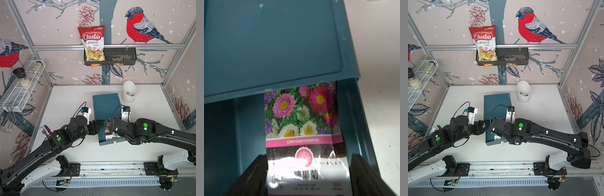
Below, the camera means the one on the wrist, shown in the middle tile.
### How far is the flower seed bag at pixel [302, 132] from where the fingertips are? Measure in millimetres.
Approximately 82 millimetres

